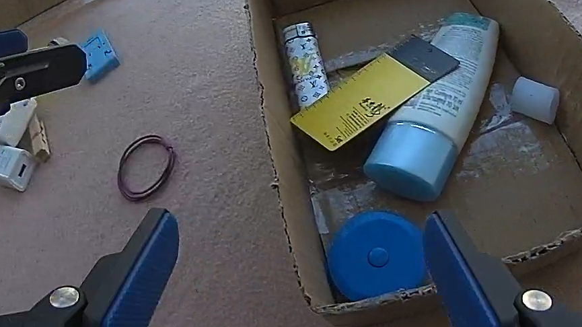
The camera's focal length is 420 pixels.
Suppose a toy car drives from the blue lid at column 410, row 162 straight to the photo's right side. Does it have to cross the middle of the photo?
No
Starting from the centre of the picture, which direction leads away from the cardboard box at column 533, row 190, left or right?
Left
